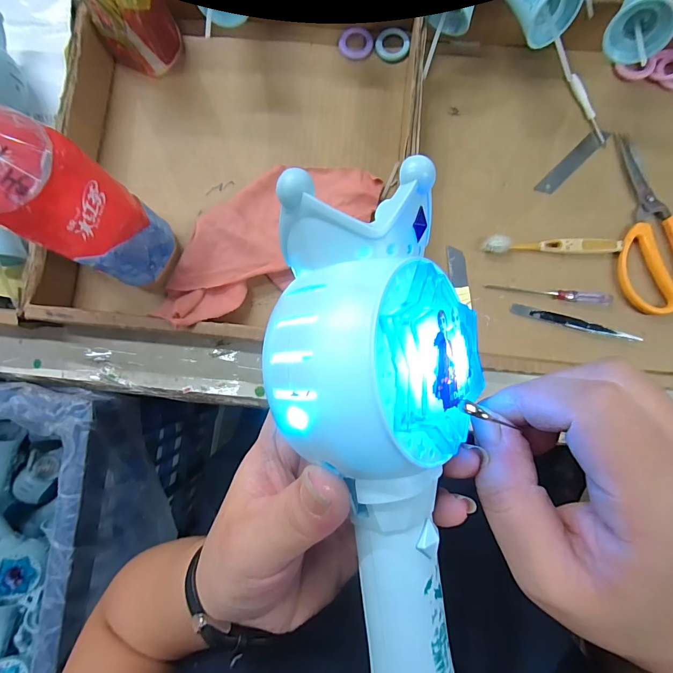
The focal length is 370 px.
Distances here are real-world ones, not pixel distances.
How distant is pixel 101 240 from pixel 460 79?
39.8cm

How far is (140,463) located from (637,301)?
0.571 m

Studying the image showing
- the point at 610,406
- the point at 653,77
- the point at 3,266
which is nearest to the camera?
the point at 610,406

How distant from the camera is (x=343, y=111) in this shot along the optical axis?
41.1 cm

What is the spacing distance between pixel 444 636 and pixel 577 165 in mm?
446

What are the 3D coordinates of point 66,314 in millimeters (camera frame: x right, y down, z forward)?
(-249, -21, 343)

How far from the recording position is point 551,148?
398 mm

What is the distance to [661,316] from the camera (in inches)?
14.55

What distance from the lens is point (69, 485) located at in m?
0.369

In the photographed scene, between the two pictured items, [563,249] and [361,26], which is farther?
[361,26]

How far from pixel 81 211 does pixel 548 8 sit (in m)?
0.423

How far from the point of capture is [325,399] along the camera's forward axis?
0.102 metres

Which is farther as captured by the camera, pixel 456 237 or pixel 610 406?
pixel 456 237

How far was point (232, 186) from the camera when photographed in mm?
406

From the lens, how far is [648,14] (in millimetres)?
321

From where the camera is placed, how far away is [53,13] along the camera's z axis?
385 mm

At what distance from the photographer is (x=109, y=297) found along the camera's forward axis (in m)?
0.403

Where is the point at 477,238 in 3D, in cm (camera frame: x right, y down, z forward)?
(14.7, -10.2, 38.8)

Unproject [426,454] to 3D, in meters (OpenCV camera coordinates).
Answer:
(0.028, 0.036, 0.115)

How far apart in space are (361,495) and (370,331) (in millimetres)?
58

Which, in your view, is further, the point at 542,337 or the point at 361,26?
the point at 361,26

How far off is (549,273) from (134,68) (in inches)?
19.96

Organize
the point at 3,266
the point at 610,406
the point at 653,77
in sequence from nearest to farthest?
the point at 610,406 → the point at 3,266 → the point at 653,77
